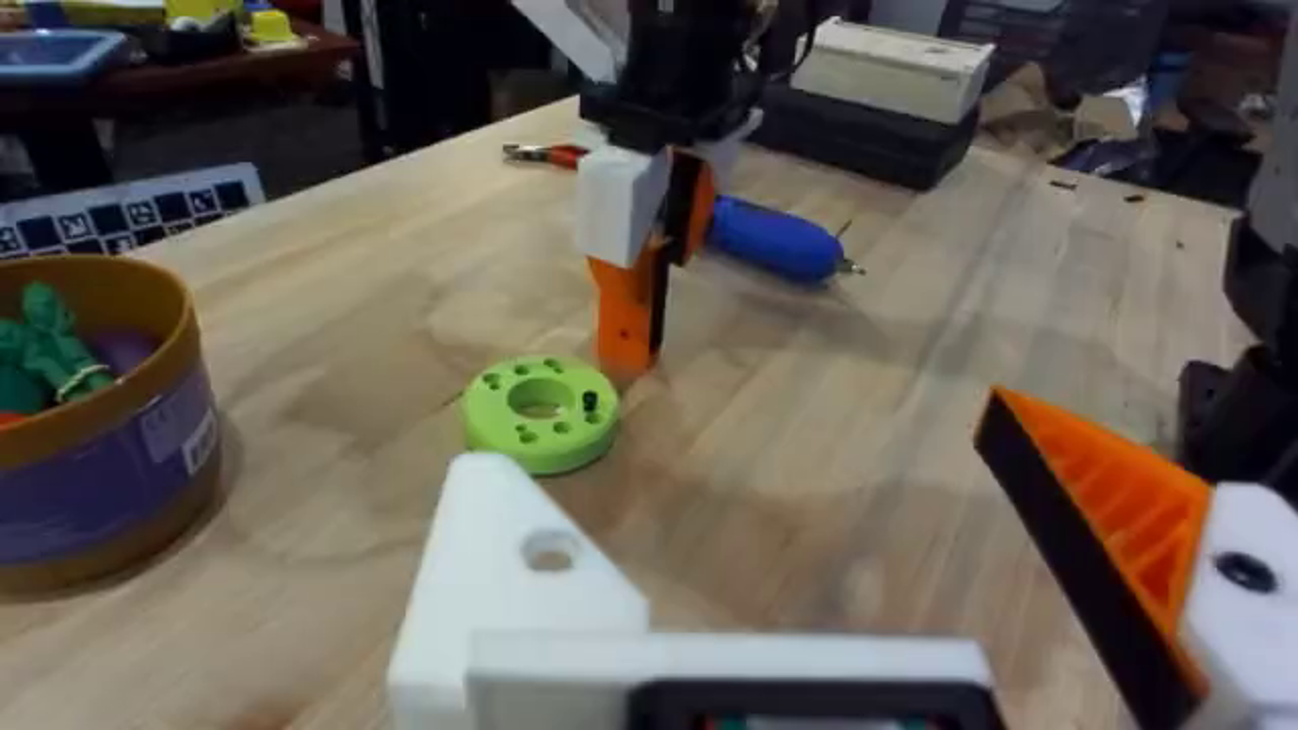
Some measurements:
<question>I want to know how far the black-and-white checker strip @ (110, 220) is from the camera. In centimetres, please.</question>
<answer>135.6 centimetres</answer>
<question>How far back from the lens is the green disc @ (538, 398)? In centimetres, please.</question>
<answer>43.9 centimetres</answer>
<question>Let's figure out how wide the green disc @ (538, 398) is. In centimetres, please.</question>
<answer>8.5 centimetres</answer>
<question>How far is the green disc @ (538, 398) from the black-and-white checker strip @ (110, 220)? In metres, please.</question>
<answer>1.330 metres</answer>
